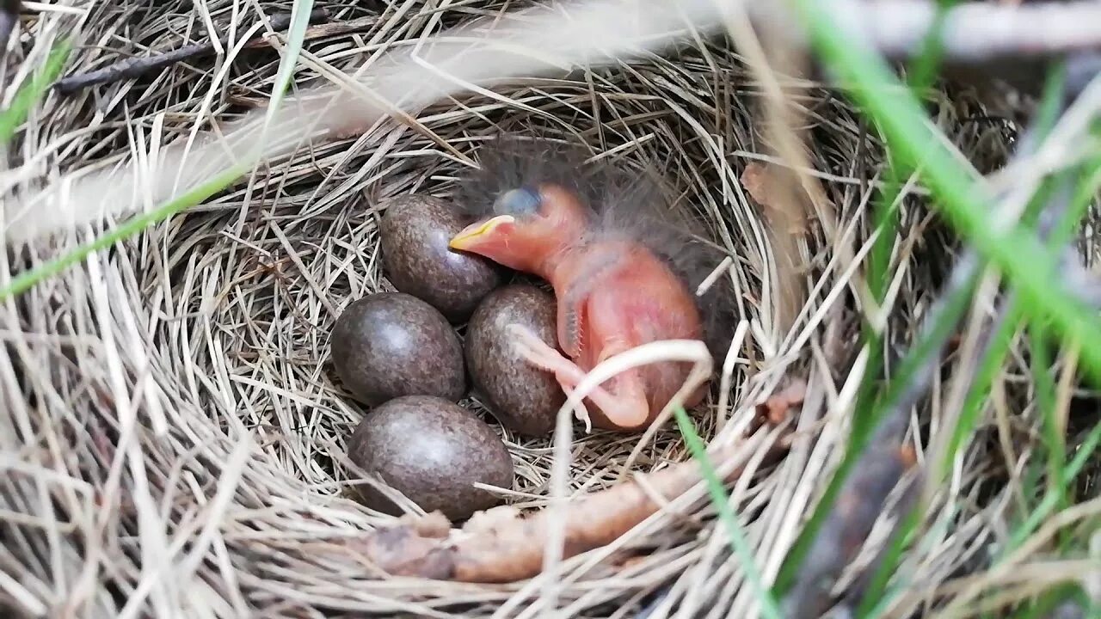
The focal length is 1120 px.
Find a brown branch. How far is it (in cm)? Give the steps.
Pixel: (523, 536)
Edges: (378, 566), (781, 454)
Size in pixels = sqrt((781 - 378)**2 + (566 - 454)**2) = 418 px
Actual size ~ 4.2 cm
Distance = focal length * actual size / size in pixels = 1120 * 4.2 / 418 = 11.3 cm
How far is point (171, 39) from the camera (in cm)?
13.5
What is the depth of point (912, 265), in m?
0.114
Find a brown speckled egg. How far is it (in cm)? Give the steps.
Pixel: (429, 457)
Edges: (350, 439), (511, 474)
Size in pixels = sqrt((511 - 350)**2 + (474 - 439)**2) = 165 px
Actual size ~ 1.9 cm
Distance = focal length * actual size / size in pixels = 1120 * 1.9 / 165 = 12.9 cm
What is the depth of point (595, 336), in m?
0.144
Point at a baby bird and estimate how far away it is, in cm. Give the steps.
Pixel: (592, 269)
Edges: (506, 139), (686, 406)
Size in pixels = sqrt((686 - 506)**2 + (406 - 139)**2) = 322 px
Actual size ~ 4.2 cm
Distance = focal length * actual size / size in pixels = 1120 * 4.2 / 322 = 14.6 cm
